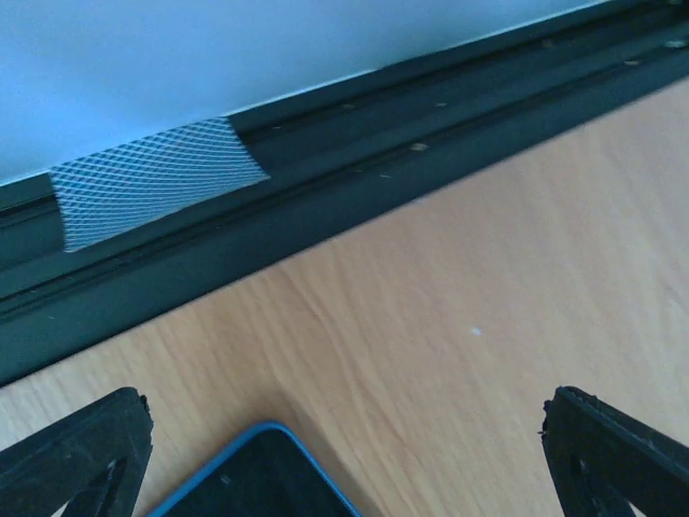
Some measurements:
<question>Tell me how far into the scene the point at (x=340, y=68) sits, measured from the camera. Tell me briefly.</question>
<answer>Depth: 21.0 centimetres.</answer>
<question>is there a blue-edged phone here
Write 1 for yes and 0 for no.</question>
<answer>1</answer>
